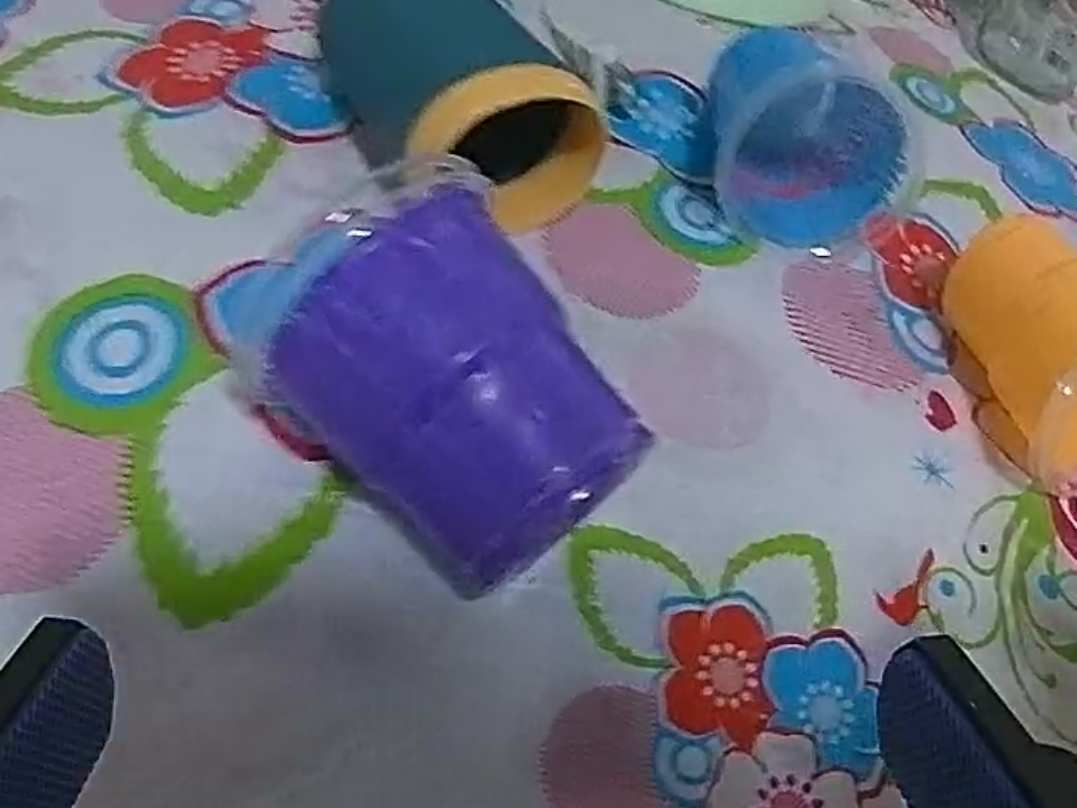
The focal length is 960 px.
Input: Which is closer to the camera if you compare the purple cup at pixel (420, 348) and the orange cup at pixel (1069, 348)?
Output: The closer one is the purple cup.
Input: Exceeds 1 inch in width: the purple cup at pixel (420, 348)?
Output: Yep
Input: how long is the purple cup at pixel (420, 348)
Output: My estimate is 3.6 inches.
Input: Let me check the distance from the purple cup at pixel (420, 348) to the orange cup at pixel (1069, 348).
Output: 7.9 inches
